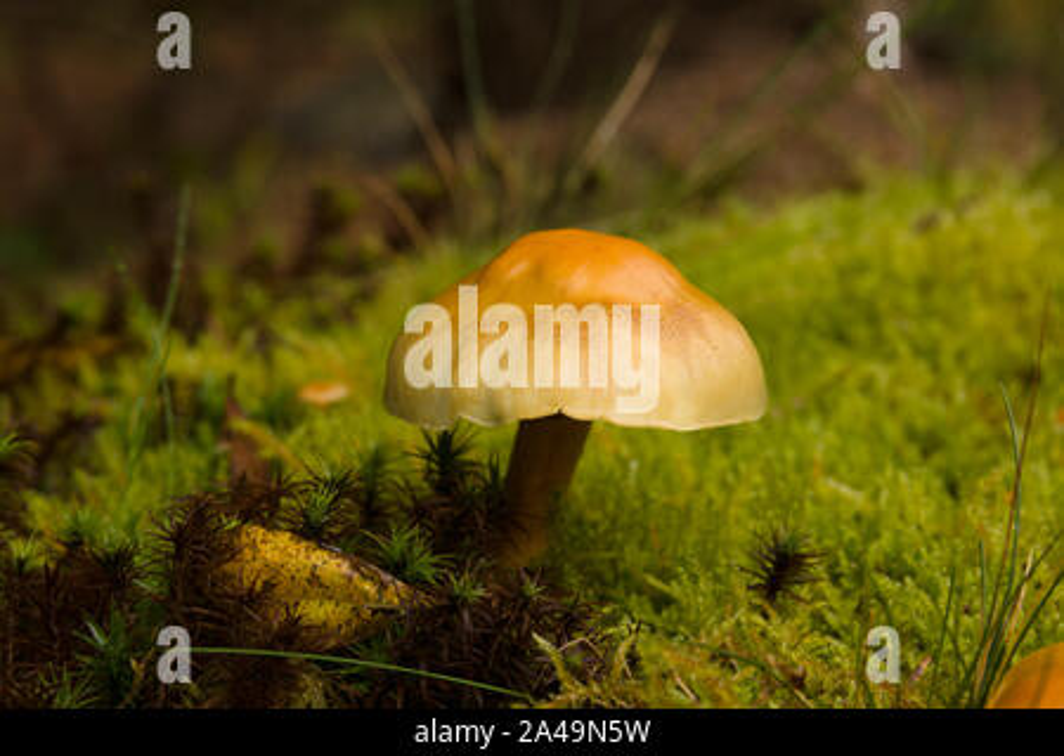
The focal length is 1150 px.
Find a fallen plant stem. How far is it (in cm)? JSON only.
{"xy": [360, 665], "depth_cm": 13.6}
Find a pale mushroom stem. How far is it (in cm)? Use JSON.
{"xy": [537, 483], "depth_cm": 17.1}
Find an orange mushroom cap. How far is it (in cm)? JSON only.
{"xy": [580, 282], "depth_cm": 14.7}
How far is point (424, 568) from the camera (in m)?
0.15
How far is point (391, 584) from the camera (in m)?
0.14
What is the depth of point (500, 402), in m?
0.14
